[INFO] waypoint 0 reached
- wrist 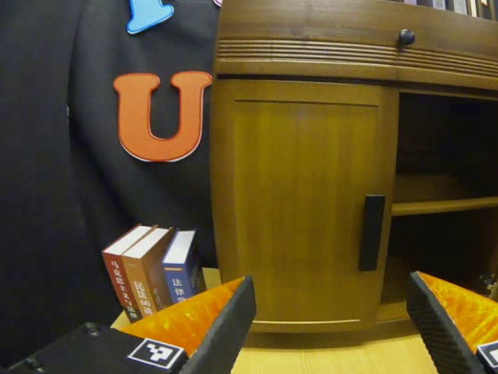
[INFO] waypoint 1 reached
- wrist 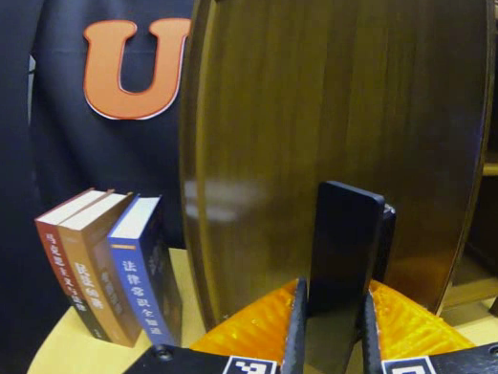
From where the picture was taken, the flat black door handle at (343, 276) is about 4.4in away.
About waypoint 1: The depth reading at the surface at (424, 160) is 4.5in.
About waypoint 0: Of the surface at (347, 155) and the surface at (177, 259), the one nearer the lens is the surface at (347, 155).
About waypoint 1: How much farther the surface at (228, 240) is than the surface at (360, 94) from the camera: 6.0in.
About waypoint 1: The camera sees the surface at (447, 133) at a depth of 4.0in.
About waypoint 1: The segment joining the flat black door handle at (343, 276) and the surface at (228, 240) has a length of 7.2in.
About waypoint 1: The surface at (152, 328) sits 16.0in from the camera.
